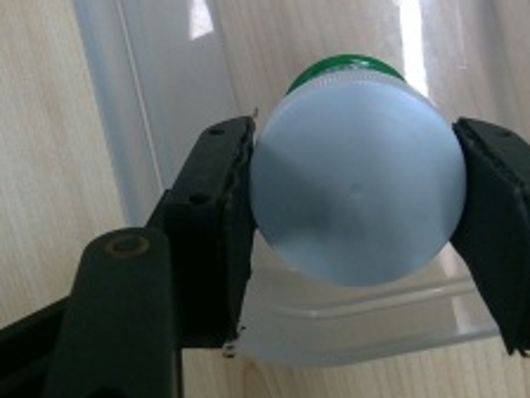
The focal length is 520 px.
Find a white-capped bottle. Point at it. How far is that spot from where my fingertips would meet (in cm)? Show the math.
Where the fingertips would meet: at (349, 155), depth ≈ 11.2 cm
White-capped bottle: at (353, 190), depth ≈ 8.9 cm
Ahead = object depth - fingertip depth = 8.9 - 11.2 = -2.3 cm
Right of the fingertips ≈ -0.1 cm
Down from the fingertips ≈ 0.5 cm
Total distance = √(ahead² + right² + down²) = √((-2.3)² + (-0.1)² + 0.5²) = 2.4 cm
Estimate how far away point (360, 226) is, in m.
0.090
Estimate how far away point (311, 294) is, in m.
0.202
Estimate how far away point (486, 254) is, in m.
0.085
